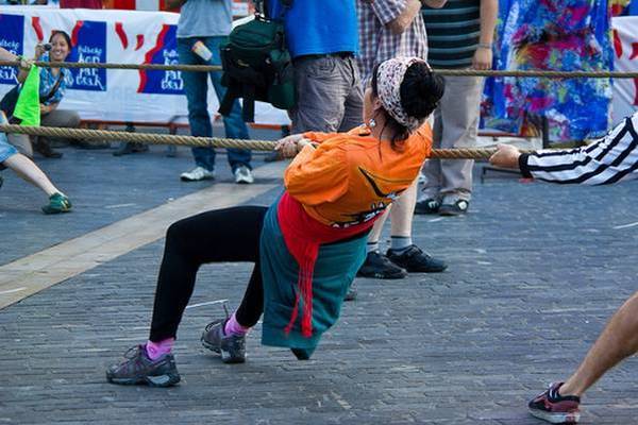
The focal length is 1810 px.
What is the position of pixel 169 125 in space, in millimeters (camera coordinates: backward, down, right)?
(-17817, -854, -1472)

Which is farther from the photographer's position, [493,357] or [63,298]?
[63,298]

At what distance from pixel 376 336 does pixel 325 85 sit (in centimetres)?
155

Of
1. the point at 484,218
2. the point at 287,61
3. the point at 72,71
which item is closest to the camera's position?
the point at 287,61

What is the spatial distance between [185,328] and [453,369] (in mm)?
1396

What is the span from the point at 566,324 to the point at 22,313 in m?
2.43

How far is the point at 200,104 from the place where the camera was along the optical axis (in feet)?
48.0

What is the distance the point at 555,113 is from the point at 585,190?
1819 mm

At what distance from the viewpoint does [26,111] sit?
12.2 metres

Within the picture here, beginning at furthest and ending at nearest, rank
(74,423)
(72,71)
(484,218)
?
(72,71) > (484,218) > (74,423)

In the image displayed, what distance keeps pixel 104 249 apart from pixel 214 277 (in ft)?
4.30

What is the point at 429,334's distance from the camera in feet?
25.4

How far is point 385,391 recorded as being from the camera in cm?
659

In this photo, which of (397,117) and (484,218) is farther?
(484,218)

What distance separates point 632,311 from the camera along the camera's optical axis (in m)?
5.84

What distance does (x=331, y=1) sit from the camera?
8.69 meters

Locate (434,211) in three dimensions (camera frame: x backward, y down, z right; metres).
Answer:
(-12.30, 0.00, 0.79)

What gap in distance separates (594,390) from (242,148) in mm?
2123

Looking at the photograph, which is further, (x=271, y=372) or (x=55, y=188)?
(x=55, y=188)

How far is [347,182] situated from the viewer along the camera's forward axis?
6.11 m

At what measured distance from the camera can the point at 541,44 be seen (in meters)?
15.2

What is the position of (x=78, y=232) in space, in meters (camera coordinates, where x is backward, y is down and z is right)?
(-11.29, 0.12, -1.50)

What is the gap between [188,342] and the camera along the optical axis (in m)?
7.52
